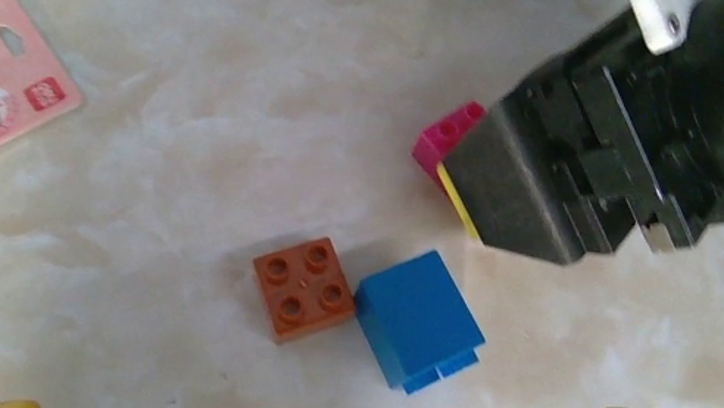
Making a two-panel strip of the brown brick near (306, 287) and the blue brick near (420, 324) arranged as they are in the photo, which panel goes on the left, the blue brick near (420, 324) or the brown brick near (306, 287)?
the brown brick
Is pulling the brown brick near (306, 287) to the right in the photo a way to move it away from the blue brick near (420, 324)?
no
